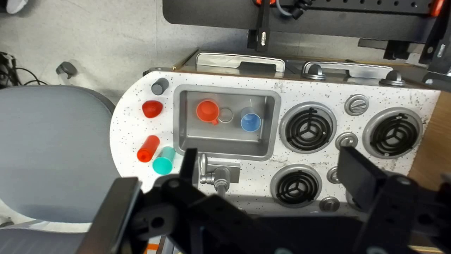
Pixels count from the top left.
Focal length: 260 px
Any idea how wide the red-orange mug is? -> About 5.8 centimeters.
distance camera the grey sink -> About 62.7 centimeters.
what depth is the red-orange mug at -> About 65.7 centimeters.
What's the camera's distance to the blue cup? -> About 63.5 centimeters.
